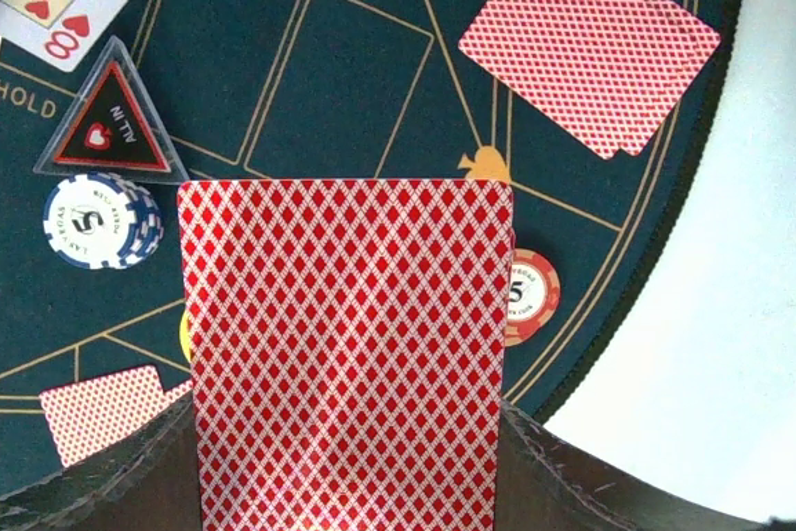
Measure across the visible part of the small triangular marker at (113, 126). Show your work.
True size ~ 5.9 cm
Endpoints: (73, 103), (183, 168)
Size in the image = sqrt((183 - 73)**2 + (168 - 103)**2) = 128 px
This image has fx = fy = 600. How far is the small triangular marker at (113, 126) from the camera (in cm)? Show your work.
Depth = focal length * true size / size in the image = 600 * 5.9 / 128 = 27.7 cm
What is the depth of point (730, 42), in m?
0.268
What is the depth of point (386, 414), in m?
0.117
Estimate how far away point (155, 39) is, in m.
0.272
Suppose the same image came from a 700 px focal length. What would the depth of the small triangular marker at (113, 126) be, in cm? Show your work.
Depth = focal length * true size / size in the image = 700 * 5.9 / 128 = 32.3 cm
